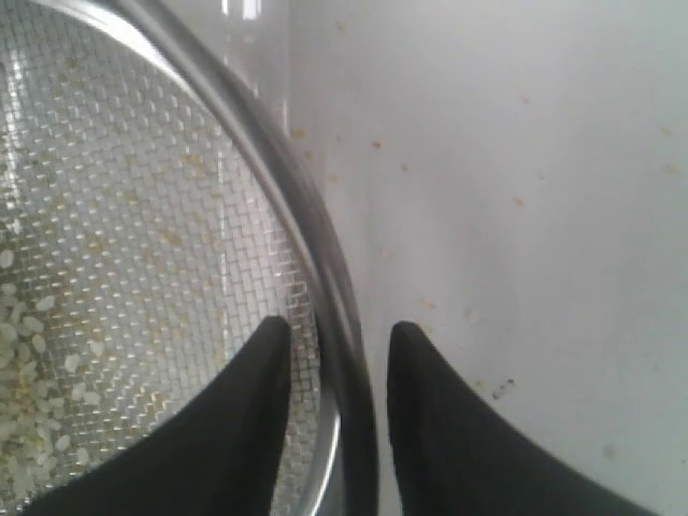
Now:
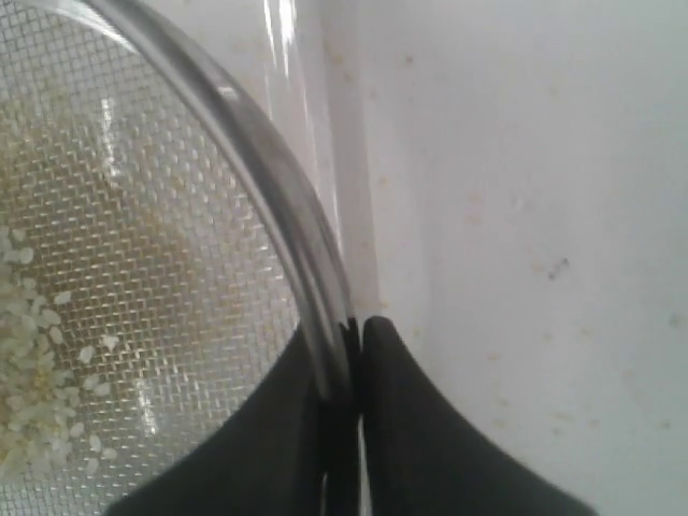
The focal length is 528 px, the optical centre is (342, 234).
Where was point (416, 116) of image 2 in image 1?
[377, 209]
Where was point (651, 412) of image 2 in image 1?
out of view
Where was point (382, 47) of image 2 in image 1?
[346, 129]
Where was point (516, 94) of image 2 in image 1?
[486, 198]
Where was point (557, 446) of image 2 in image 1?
out of view
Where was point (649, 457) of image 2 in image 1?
out of view
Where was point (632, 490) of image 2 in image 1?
out of view
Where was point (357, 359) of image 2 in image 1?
on the gripper
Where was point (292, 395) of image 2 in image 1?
on the gripper
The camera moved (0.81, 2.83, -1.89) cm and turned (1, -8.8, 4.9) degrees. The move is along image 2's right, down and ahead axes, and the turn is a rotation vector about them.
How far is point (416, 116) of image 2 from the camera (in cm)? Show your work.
In image 1: (377, 209)
Lens distortion: small
With the camera's turn undone = (377, 209) rotated by (-1, 8.8, -4.9) degrees = (458, 211)
Disparity in y = 211 - 116 = 95 px
Pixels from centre = 211 - 234 = -23 px
Depth = (focal length * move down - pixels from centre * move ahead) / disparity = (528 * 2.83 - (-23) * (-1.89)) / 95 = (1494.24 - 43.47) / 95 = 1450.77 / 95 = 15.3 cm
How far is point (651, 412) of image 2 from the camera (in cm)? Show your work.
In image 1: out of view, so can't triangulate
Depth by eye: about 15.3 cm
